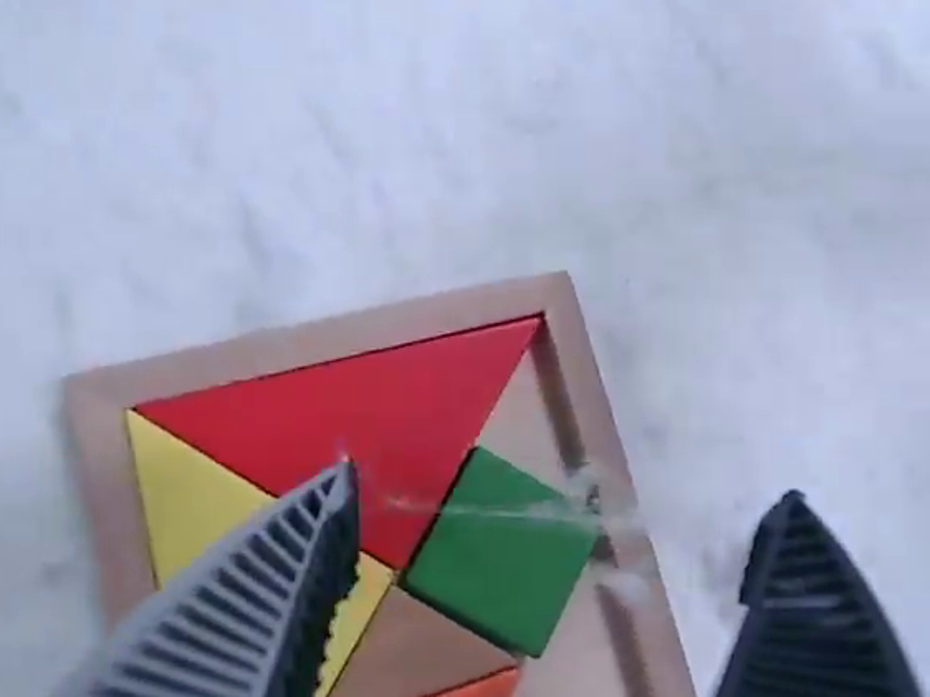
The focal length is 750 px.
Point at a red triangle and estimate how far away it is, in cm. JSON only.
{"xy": [369, 408], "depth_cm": 16.3}
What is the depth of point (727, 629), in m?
0.176
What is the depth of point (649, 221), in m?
0.195
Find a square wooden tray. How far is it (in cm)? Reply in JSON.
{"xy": [303, 345], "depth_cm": 16.4}
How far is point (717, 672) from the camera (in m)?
0.174
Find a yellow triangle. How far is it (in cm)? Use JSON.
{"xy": [187, 495], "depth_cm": 15.3}
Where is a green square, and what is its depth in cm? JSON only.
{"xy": [500, 545], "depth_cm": 16.1}
